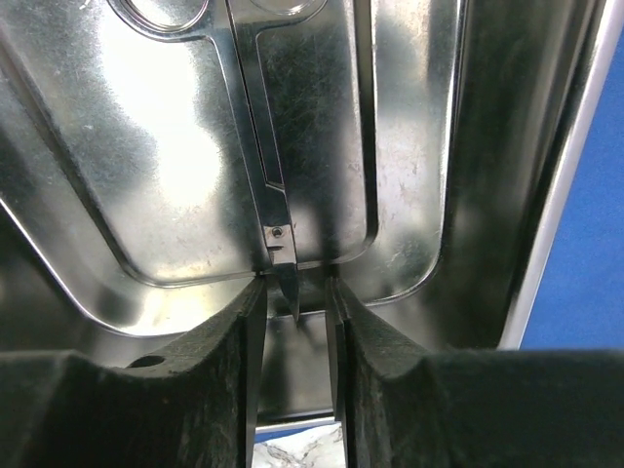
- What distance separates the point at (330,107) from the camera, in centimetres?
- 10.8 centimetres
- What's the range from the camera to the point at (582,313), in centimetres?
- 17.0 centimetres
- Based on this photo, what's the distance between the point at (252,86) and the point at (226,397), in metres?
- 0.077 metres
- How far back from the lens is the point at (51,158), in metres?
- 0.112 metres
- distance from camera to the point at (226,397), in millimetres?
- 69 millimetres
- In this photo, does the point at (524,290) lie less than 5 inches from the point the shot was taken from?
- yes
